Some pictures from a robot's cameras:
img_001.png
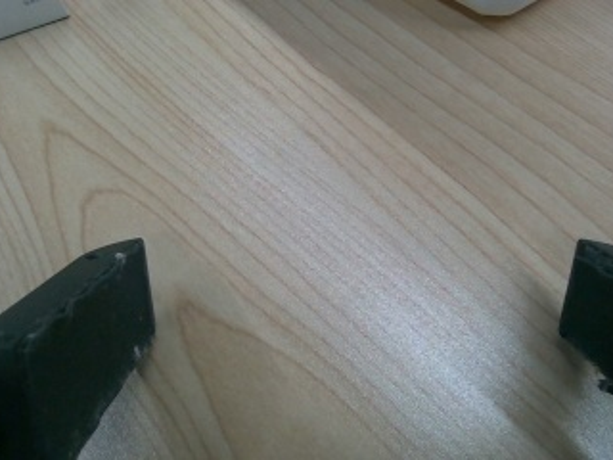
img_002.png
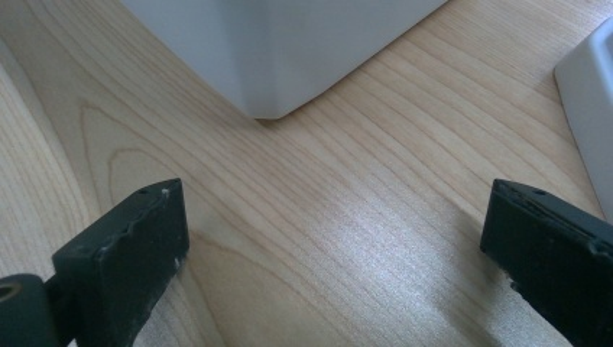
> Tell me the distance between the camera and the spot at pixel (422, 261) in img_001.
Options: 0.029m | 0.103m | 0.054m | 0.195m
0.103m
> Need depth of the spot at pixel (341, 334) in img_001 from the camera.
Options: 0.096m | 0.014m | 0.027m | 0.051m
0.096m
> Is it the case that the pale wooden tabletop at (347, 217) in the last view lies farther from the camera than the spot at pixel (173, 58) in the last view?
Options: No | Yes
No
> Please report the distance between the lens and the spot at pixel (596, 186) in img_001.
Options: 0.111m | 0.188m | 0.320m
0.111m
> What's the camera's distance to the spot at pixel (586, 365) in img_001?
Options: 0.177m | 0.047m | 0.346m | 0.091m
0.091m
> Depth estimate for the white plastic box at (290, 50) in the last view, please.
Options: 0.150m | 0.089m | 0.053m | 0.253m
0.089m
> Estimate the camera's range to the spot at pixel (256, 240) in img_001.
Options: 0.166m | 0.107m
0.107m
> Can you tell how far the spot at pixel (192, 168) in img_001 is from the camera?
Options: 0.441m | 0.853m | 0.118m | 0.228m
0.118m
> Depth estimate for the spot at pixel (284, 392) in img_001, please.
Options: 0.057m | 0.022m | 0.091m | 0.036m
0.091m
